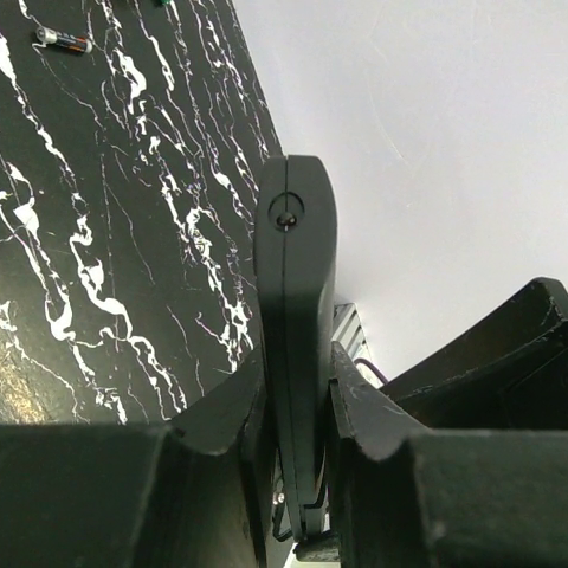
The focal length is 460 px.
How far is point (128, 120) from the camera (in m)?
0.404
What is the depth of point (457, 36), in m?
0.601
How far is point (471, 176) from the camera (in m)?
0.666
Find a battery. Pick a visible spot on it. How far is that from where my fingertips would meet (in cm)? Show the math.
Where the fingertips would meet: pixel (299, 348), depth: about 14.9 cm
Battery: pixel (47, 36), depth: about 33.6 cm
Forward = object depth - fingertip depth = 33.6 - 14.9 = 18.7 cm
Right of the fingertips: about -18.8 cm
Down from the fingertips: about -20.5 cm
Distance = sqrt(forward^2 + right^2 + down^2) = sqrt(18.7^2 + (-18.8)^2 + (-20.5)^2) = 33.5 cm
